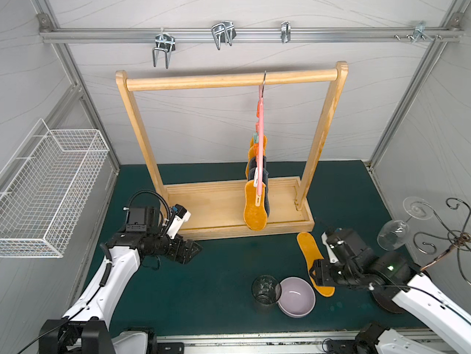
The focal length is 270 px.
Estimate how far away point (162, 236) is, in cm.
73.1
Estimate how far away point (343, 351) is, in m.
0.762
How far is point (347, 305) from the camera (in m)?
0.847
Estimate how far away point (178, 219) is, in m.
0.758
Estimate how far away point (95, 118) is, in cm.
104.4
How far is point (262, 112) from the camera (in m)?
0.691
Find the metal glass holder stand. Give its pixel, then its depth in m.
(462, 240), 0.631 m
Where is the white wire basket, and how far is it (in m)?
(59, 170), 0.776 m
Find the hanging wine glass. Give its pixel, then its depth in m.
(417, 208), 0.680 m
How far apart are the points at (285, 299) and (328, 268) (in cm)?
23.4
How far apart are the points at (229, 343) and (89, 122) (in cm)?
93.4
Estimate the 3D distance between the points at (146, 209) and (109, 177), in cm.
64.3
